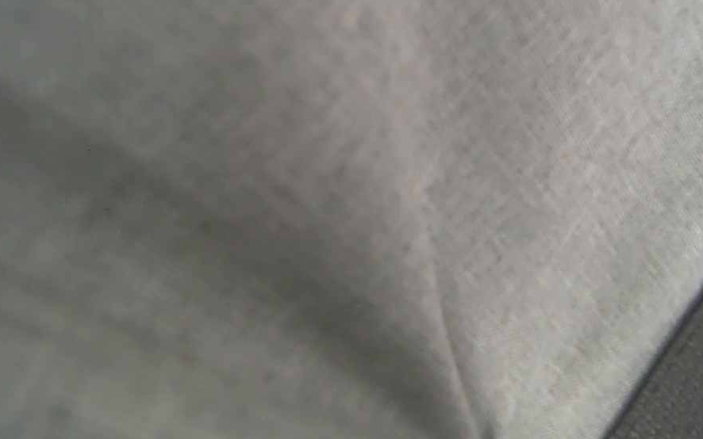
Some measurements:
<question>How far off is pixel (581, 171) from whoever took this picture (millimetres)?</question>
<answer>90</answer>
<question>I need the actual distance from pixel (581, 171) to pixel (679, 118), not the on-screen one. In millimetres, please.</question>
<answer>25</answer>
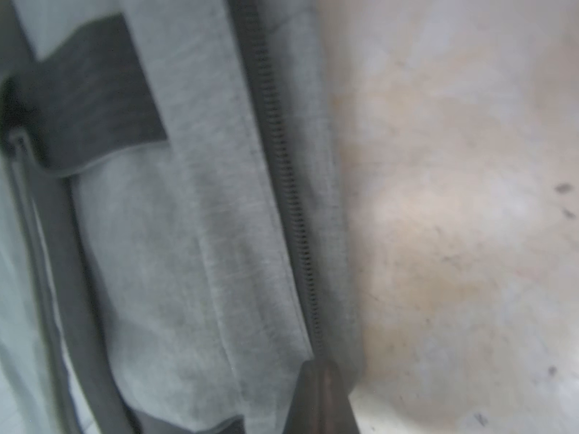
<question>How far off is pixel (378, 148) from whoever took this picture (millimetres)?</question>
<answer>65</answer>
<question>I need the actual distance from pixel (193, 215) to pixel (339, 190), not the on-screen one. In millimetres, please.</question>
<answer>47</answer>
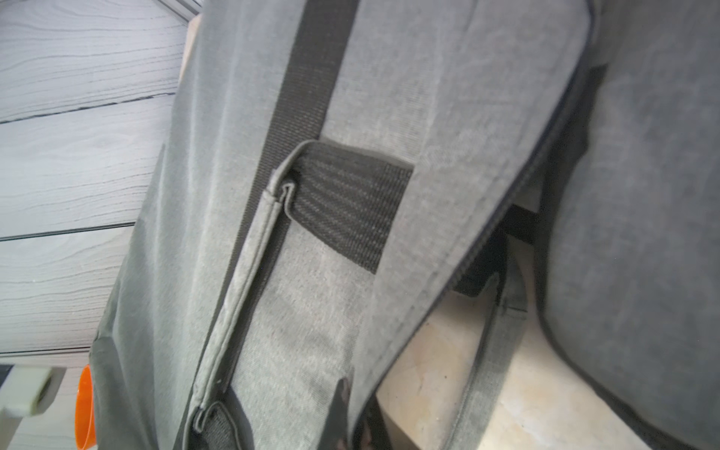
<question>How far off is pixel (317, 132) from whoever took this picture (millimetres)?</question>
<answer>101</answer>
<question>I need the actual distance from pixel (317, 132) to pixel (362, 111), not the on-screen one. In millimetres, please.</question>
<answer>21</answer>
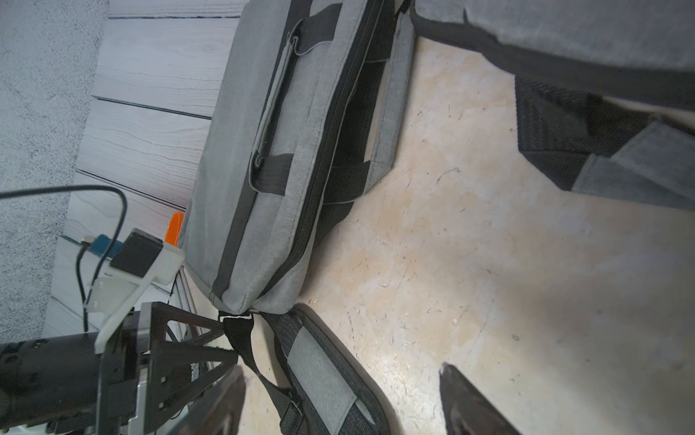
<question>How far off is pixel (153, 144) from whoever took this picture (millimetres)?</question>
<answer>515</answer>
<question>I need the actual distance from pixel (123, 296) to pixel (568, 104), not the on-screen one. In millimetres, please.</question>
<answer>316</answer>
